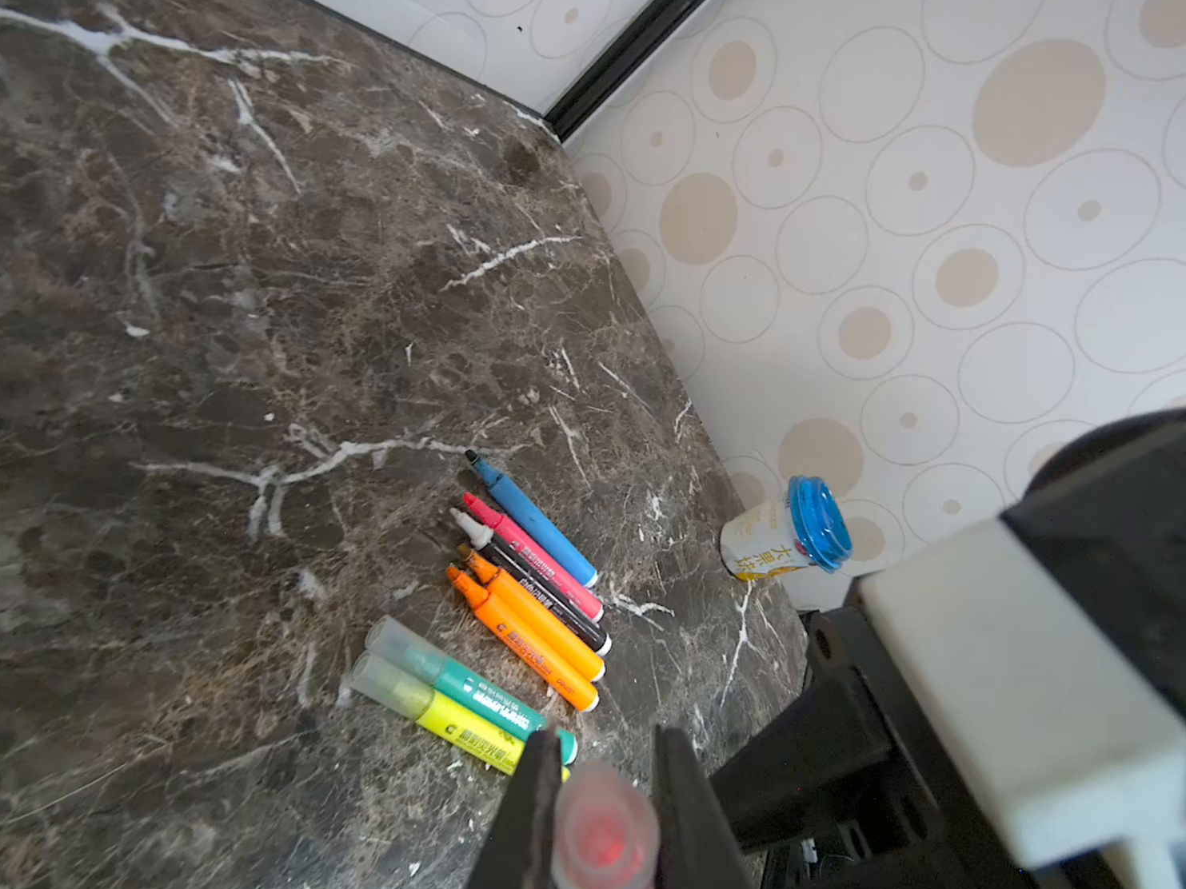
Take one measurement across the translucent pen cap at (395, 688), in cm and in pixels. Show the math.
Actual size ≈ 3.7 cm
Opposite edges: (354, 665), (427, 707)
Apparent size = √((427 - 354)² + (707 - 665)²) = 84 px
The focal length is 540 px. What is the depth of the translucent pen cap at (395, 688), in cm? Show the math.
Distance from the camera = focal length × actual size / apparent size = 540 × 3.7 / 84 = 23.8 cm
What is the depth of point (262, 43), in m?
0.344
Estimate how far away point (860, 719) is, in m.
0.127
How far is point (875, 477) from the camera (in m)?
0.682
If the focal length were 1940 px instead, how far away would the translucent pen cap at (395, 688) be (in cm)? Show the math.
Distance from the camera = focal length × actual size / apparent size = 1940 × 3.7 / 84 = 85.5 cm
